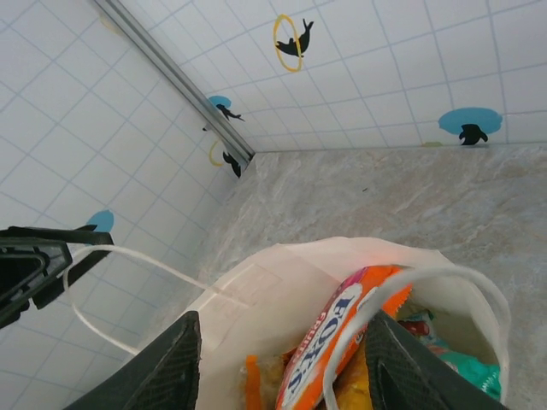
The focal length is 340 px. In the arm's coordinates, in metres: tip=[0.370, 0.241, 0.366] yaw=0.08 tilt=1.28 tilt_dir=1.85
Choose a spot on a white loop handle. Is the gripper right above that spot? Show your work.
White loop handle: pixel (113, 248)
Where the gripper would land: below the image
Gap right in the image ≈ -0.169 m
Gap up in the image ≈ 0.111 m
Image right, in the arm's axes = (cos(yaw), sin(yaw)) = (cos(0.08), sin(0.08)) = (0.997, 0.080)
Image up, in the arm's axes = (-sin(yaw), cos(yaw)) = (-0.080, 0.997)
Move = gap right × image right + gap up × image up = -0.169 × (0.997, 0.080) + 0.111 × (-0.080, 0.997) = (-0.177, 0.097) m
Target = tip + move = (0.370, 0.241) + (-0.177, 0.097) = (0.193, 0.338) m
Distance to move = √((-0.177)² + 0.097²) = 0.202 m
Lined up (within 0.02 m)? 0.202 ≥ 0.02, so no
